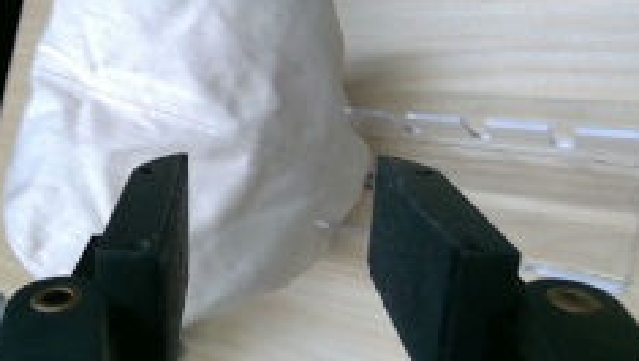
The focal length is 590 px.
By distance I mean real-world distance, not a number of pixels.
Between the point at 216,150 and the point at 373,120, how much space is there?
0.162 meters

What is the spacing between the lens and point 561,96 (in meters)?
0.343

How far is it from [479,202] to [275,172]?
5.61 inches

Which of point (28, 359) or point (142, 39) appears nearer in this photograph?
point (28, 359)

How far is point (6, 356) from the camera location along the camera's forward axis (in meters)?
0.057

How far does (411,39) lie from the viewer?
0.385 metres

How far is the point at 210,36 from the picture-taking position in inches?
9.61

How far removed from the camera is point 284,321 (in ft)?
1.344

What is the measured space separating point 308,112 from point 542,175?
14.6 centimetres

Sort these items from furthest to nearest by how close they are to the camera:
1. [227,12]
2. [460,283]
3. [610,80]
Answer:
[610,80], [227,12], [460,283]

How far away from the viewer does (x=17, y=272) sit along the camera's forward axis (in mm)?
541

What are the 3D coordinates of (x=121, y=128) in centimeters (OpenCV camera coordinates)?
(-8.7, -2.3, 25.0)

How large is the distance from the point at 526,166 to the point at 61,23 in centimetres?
25.7

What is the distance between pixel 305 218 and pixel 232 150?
6.4 cm

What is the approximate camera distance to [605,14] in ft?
1.109

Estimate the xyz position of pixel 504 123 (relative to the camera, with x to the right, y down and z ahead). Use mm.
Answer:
(103, -33, 355)

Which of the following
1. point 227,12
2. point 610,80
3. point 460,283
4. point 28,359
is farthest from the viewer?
point 610,80

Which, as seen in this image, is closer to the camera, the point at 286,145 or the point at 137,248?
the point at 137,248

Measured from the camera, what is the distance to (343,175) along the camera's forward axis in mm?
313

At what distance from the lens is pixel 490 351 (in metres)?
0.081

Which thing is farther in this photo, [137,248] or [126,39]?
[126,39]

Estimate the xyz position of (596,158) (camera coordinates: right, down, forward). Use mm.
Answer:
(142, -12, 331)
